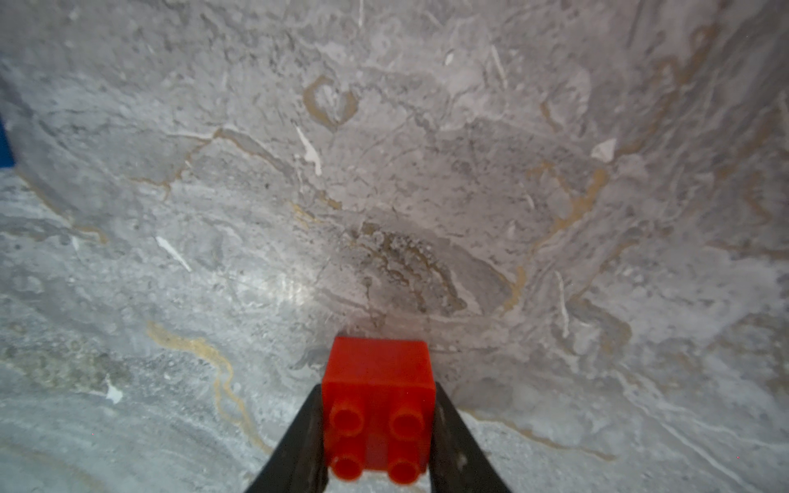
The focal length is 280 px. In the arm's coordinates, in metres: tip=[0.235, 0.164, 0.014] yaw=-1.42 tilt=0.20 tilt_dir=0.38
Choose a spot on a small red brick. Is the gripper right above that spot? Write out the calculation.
Small red brick: pixel (378, 406)
Going straight down, the gripper lands at: (380, 400)
Gap right in the picture ≈ 0.000 m
Gap up in the picture ≈ 0.010 m, ignoring height (the point only appears below the landing spot because of the viewpoint)
Picture right, in the arm's axes = (cos(yaw), sin(yaw)) = (cos(-1.42), sin(-1.42)) = (0.150, -0.989)
Picture up, in the arm's axes = (-sin(yaw), cos(yaw)) = (0.989, 0.150)
Move = gap right × picture right + gap up × picture up = 0.000 × (0.150, -0.989) + 0.010 × (0.989, 0.150) = (0.010, 0.002) m
New position = tip + move = (0.235, 0.164) + (0.010, 0.002) = (0.245, 0.166) m
Distance to move = √(0.010² + 0.002²) = 0.010 m
Lined up (within 0.02 m)? 0.010 < 0.02, so yes
